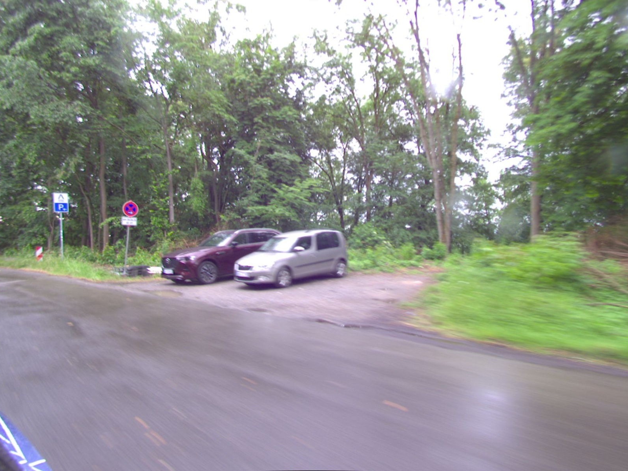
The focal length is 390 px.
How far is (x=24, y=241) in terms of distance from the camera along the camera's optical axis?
30.4 metres

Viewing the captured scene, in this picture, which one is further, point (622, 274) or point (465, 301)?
point (622, 274)

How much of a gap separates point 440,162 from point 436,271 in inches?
510

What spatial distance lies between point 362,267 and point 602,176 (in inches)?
501

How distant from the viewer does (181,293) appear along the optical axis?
442 inches

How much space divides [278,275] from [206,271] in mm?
2812

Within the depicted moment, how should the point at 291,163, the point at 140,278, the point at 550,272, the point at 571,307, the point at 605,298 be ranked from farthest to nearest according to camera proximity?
the point at 291,163
the point at 140,278
the point at 605,298
the point at 550,272
the point at 571,307

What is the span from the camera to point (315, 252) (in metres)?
12.0

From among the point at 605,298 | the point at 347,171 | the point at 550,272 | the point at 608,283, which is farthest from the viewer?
the point at 347,171

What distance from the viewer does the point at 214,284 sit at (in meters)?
12.6

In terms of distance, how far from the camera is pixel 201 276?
40.2ft

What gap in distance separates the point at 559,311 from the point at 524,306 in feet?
2.09

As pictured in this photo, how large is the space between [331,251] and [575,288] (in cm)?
656

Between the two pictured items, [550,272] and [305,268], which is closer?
[550,272]

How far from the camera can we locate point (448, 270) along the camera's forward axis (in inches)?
518

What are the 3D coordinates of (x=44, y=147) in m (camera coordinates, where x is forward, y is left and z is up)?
(21.56, 14.82, 4.71)

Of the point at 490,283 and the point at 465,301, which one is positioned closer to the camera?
the point at 465,301

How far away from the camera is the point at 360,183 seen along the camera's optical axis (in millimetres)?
42858

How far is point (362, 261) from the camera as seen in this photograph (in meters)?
17.1

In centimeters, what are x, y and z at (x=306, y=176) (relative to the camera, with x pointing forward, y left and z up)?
(2510, 48, 369)

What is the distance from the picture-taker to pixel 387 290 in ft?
34.6

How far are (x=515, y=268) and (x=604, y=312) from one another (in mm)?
1711

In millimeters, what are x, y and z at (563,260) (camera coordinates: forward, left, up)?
(7776, -4968, -478)
